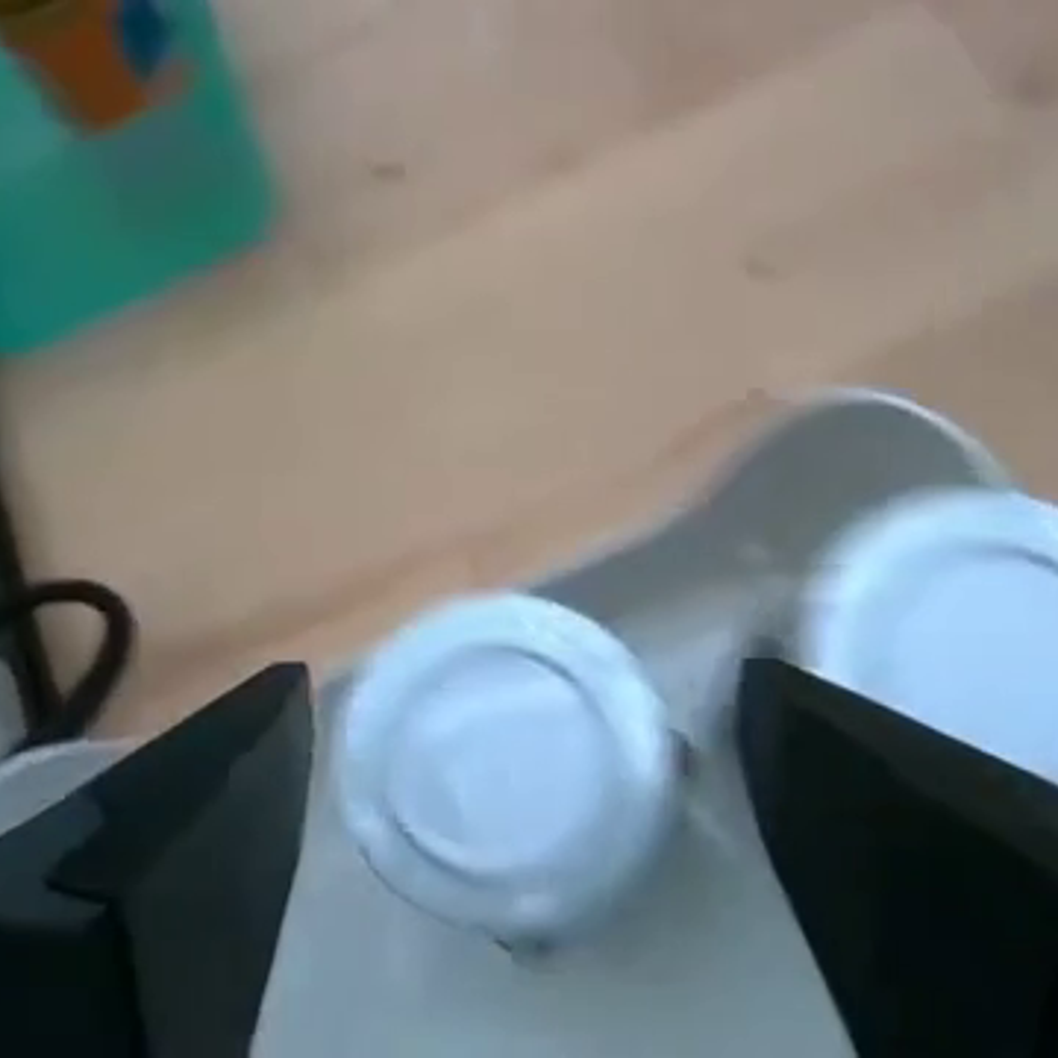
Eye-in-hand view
Query: To grasp the white-lidded jar @ (x=506, y=765), what opening width is needed (centimeters)? Leave out the unit.
Result: 4.6
